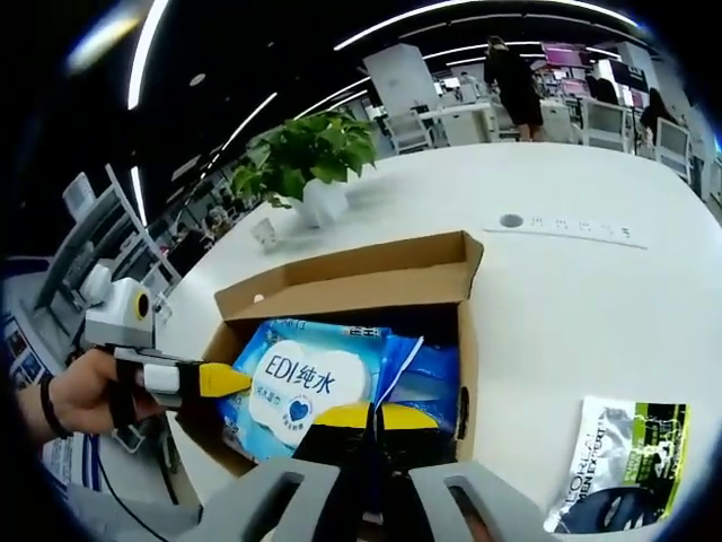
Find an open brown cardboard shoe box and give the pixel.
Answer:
(361, 277)

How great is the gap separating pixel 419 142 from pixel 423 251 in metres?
3.02

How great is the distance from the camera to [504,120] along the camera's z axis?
1.91 meters

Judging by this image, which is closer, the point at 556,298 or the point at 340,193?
the point at 556,298

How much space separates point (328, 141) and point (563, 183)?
518mm

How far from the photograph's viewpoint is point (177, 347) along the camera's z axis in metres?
0.51

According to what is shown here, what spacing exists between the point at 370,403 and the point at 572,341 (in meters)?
0.21

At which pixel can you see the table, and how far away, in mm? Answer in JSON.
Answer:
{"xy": [564, 295], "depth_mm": 205}

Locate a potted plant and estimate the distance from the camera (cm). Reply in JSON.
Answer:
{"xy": [309, 158], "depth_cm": 46.3}

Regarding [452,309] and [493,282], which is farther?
[493,282]

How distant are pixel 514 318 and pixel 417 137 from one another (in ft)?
10.25

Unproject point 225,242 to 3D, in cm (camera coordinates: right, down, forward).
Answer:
(-85.8, -27.7, 118.6)

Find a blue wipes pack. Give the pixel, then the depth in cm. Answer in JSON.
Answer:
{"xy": [299, 384], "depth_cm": 14.0}

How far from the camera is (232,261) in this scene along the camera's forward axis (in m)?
0.79

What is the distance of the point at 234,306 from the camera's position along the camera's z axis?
29.3 centimetres

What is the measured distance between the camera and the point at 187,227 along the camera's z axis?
13.812ft

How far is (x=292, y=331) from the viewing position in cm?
18.1

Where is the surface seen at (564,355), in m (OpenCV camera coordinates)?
(0.182, 0.062, 0.164)

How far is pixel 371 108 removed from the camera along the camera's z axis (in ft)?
14.64

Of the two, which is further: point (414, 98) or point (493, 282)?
point (414, 98)

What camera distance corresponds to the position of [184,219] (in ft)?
14.23
